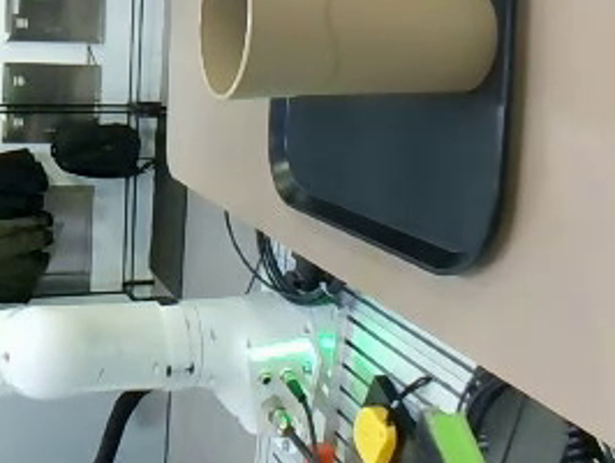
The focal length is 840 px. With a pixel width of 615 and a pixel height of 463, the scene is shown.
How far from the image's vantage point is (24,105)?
3.966m

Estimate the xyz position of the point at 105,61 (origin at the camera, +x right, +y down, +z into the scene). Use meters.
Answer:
(-1.019, -0.869, 4.116)

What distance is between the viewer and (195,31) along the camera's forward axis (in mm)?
1020

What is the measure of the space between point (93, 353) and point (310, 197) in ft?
1.162

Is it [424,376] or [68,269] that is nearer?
[424,376]

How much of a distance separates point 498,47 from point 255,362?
598 mm

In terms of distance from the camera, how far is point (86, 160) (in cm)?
379.9

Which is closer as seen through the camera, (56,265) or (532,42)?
(532,42)

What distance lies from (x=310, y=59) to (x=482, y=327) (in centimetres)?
19.6

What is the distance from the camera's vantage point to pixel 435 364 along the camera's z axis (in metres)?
0.812

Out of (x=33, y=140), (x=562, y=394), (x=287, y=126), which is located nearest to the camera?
(x=562, y=394)

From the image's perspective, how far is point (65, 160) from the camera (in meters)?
3.776

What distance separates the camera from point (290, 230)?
764 millimetres

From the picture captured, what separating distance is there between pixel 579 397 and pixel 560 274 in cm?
6.5

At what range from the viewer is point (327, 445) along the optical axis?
950mm

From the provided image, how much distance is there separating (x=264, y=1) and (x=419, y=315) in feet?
0.846

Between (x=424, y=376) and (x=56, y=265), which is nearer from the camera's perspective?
(x=424, y=376)

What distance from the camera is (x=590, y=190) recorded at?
1.363ft

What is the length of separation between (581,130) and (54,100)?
12.895 feet

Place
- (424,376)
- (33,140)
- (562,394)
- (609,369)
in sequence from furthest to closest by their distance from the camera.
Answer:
(33,140) > (424,376) > (562,394) > (609,369)

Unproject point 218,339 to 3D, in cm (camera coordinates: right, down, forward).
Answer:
(-10.4, 12.8, 98.3)

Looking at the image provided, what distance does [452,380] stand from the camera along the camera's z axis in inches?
30.90

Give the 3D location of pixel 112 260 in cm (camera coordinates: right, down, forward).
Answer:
(-103.1, 15.7, 435.0)
